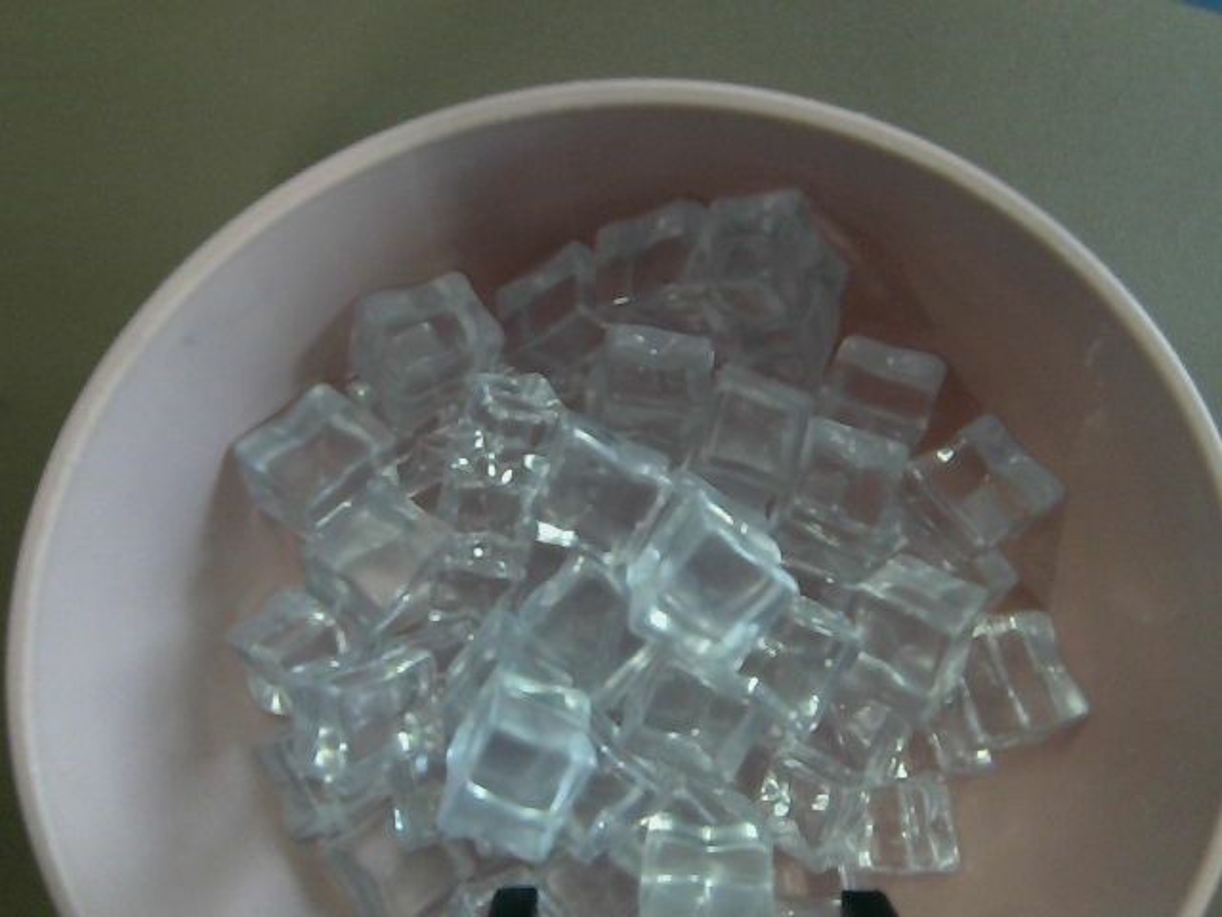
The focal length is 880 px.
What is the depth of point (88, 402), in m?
0.130
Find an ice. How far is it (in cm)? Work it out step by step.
Location: (316, 453)
Edge pixels: (259, 505), (357, 407)
Apparent size = sqrt((357 - 259)^2 + (505 - 407)^2) = 139 px
Actual size: about 2.9 cm
Depth = focal length * actual size / apparent size = 880 * 2.9 / 139 = 18.4 cm
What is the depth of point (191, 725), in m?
0.180
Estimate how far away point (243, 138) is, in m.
0.217
